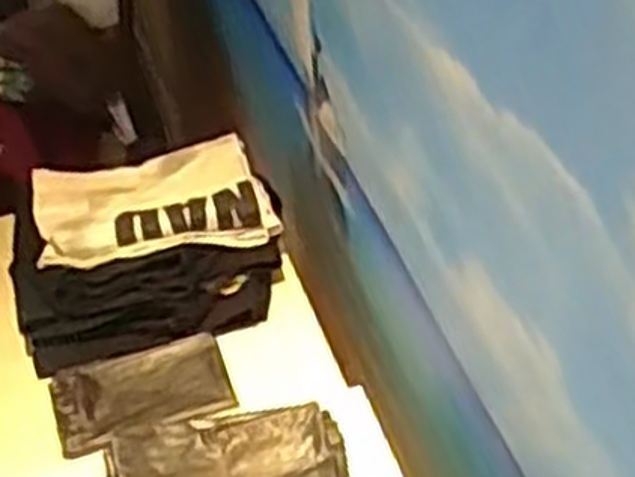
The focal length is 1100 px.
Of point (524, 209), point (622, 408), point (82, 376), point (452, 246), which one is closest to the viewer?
point (622, 408)

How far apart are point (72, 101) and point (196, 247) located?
33.3cm

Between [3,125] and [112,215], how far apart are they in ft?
1.002

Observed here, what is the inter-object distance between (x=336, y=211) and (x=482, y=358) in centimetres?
29.0

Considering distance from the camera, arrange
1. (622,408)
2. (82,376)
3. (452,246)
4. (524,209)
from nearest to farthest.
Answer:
(622,408), (524,209), (452,246), (82,376)

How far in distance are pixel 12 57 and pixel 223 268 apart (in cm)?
41.9

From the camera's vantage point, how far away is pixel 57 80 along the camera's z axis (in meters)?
1.186

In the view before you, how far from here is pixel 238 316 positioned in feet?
3.047

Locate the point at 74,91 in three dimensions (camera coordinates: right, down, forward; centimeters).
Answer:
(-25.7, -15.5, 118.4)

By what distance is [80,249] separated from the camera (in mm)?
922

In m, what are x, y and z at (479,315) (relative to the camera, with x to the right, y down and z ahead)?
(0.100, 0.047, 0.677)

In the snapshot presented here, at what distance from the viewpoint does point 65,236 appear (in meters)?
0.931

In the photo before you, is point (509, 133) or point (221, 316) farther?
point (221, 316)

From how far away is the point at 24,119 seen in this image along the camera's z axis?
1188mm

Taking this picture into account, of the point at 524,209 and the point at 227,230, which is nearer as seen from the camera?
the point at 524,209

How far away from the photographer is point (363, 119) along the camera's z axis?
825 mm

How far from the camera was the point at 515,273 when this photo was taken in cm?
60.4

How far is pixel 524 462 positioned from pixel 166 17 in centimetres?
92.4

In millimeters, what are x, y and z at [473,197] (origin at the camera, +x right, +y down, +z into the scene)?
(89, -23, 629)

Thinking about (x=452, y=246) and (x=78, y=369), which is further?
(x=78, y=369)

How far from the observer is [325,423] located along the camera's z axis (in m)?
0.744

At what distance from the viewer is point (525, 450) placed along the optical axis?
0.655 meters

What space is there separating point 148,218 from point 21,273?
118mm
